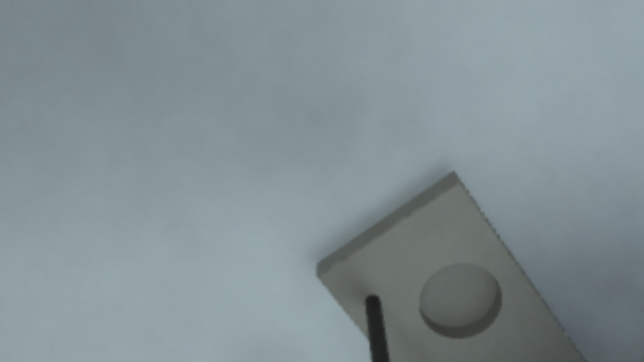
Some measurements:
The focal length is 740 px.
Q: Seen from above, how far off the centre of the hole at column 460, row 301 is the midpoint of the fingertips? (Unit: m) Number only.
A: 0.044
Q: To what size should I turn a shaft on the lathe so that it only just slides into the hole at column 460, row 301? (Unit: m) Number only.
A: 0.022
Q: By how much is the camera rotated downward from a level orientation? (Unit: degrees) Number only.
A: 73
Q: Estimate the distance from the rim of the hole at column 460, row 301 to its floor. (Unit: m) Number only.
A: 0.007
